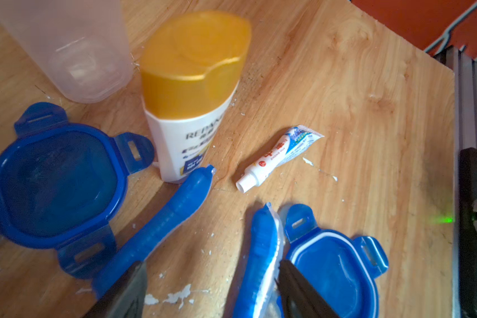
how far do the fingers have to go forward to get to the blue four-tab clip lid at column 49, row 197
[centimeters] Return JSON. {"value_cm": 4.4}
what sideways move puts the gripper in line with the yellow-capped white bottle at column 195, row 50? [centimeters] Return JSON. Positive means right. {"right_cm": -0.5}
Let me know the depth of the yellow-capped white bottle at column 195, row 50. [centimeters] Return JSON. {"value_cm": 5.6}
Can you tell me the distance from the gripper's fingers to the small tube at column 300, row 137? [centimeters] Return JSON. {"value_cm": 14.2}
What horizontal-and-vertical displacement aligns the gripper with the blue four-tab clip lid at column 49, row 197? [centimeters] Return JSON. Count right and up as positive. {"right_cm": -11.3, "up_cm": 0.8}
